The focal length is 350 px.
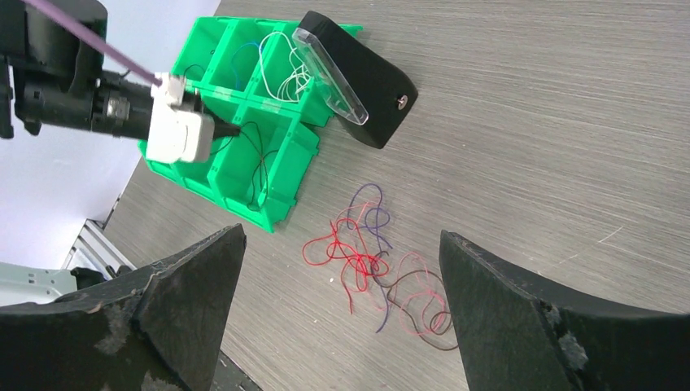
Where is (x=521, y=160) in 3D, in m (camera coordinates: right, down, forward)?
(0.214, -0.044, 0.430)

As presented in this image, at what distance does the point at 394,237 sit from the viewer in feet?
1.576

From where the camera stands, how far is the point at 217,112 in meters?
0.657

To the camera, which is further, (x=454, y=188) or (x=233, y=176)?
(x=233, y=176)

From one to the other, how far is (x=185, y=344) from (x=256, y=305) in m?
0.484

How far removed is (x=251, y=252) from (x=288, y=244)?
0.235 ft

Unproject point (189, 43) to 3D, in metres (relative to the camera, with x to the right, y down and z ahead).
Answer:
(-0.315, -0.306, 0.698)

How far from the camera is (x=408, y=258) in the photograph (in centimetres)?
46.3

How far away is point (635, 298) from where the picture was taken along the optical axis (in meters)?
0.348

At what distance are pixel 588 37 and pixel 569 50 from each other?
0.080ft

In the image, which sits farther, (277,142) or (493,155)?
(277,142)

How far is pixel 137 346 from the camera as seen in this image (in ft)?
0.247

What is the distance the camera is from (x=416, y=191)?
1.583 ft

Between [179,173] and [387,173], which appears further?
[179,173]

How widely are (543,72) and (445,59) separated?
0.133 m

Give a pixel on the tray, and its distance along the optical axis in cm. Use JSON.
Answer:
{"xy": [289, 192], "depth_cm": 54.7}

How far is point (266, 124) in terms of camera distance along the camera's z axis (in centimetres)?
60.7

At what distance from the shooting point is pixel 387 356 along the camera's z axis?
0.444m

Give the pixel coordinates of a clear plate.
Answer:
(332, 76)
